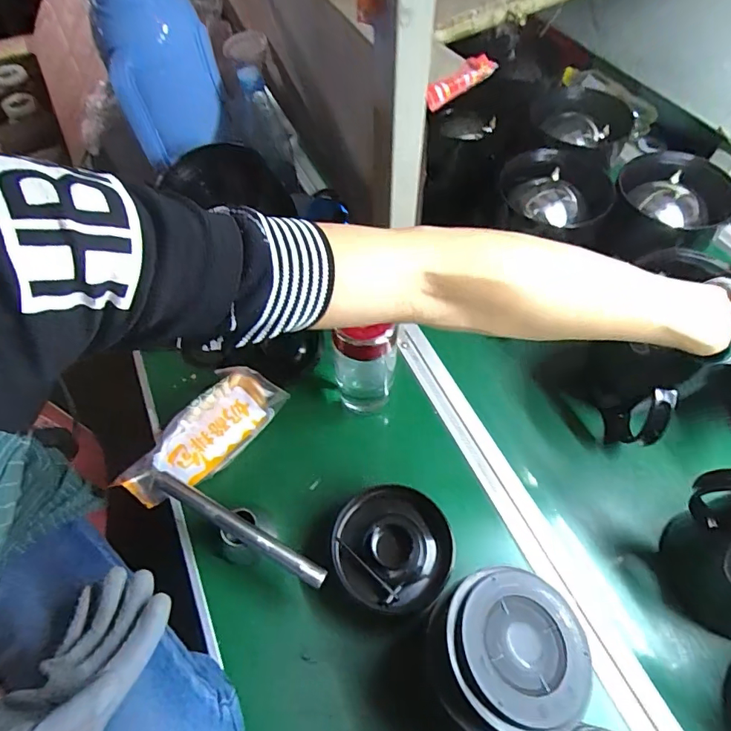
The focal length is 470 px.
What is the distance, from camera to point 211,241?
22.4 centimetres

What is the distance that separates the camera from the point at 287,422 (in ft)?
1.875

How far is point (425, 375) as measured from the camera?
1.988 feet

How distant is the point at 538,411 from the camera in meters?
0.613

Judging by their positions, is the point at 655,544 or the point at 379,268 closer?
the point at 379,268

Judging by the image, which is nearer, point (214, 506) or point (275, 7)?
point (214, 506)

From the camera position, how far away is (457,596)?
0.396m

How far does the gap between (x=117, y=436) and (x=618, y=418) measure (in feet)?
3.375

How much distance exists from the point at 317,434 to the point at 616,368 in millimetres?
370

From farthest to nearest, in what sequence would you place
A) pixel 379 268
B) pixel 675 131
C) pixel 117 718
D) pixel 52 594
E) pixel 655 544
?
pixel 675 131 > pixel 655 544 > pixel 52 594 > pixel 117 718 > pixel 379 268

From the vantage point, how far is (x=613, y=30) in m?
0.868

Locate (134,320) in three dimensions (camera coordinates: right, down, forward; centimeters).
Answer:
(-10.9, -2.1, 22.2)

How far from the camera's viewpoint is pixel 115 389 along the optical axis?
1063 mm

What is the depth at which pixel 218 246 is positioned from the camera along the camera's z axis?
0.227m

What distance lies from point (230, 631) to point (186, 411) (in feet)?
0.779

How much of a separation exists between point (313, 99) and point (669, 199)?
487 mm

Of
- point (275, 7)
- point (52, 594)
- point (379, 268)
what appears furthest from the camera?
point (275, 7)

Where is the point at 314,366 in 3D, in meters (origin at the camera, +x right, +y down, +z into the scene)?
(-0.066, 0.001, 0.611)

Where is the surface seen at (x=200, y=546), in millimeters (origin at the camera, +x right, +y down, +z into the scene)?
(-184, 201, 523)

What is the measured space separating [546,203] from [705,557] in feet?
1.348

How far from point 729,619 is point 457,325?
419 millimetres

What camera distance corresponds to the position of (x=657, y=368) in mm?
542
